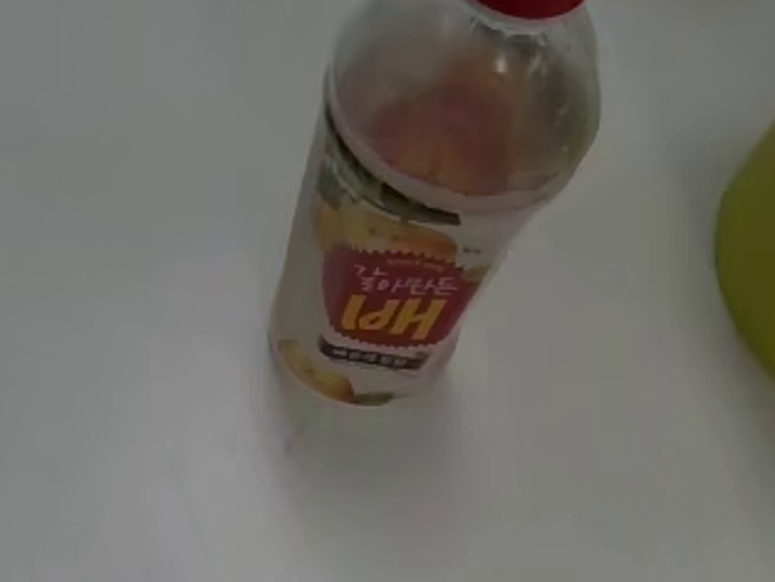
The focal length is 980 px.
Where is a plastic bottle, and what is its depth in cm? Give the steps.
Pixel: (434, 149)
Edges: (336, 54), (573, 173)
Apparent size = sqrt((573 - 336)^2 + (173 - 54)^2) = 265 px
Physical size: about 6.2 cm
Distance = focal length * physical size / apparent size = 980 * 6.2 / 265 = 22.9 cm
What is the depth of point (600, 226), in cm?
40.0
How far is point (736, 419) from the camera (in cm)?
37.4
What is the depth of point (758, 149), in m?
0.384
